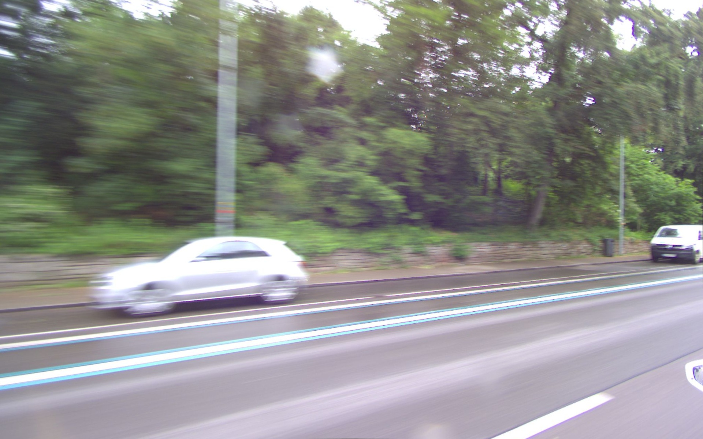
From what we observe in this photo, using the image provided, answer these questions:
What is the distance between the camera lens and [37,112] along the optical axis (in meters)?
10.9

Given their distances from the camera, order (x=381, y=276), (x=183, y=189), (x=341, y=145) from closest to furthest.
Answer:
1. (x=183, y=189)
2. (x=381, y=276)
3. (x=341, y=145)

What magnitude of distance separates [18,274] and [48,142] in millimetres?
6939

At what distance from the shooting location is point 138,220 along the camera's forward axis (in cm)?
1197

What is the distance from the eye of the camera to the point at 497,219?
2138 centimetres

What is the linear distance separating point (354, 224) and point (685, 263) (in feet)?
51.6

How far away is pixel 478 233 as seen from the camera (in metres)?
17.2

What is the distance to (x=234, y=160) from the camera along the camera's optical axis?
1292cm

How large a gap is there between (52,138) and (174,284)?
10755mm

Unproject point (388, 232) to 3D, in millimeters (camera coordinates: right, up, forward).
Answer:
(1424, -416, 14903)

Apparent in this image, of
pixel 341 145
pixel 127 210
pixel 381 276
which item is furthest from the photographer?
pixel 341 145

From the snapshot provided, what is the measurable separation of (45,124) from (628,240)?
30922 mm

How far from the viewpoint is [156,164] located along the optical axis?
412 inches

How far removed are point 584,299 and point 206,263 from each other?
26.6 ft

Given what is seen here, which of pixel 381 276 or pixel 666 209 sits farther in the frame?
pixel 666 209

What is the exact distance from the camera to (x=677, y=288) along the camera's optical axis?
9350mm

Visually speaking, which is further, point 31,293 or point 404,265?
point 404,265

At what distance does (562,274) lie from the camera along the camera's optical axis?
1291cm

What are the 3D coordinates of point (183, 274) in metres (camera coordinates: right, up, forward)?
(-3.26, -0.97, 6.88)

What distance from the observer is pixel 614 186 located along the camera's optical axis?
24.9m

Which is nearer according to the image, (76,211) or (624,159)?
(76,211)

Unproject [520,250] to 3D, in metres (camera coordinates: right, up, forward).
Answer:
(8.32, -1.34, 18.11)

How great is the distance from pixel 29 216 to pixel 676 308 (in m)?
14.6
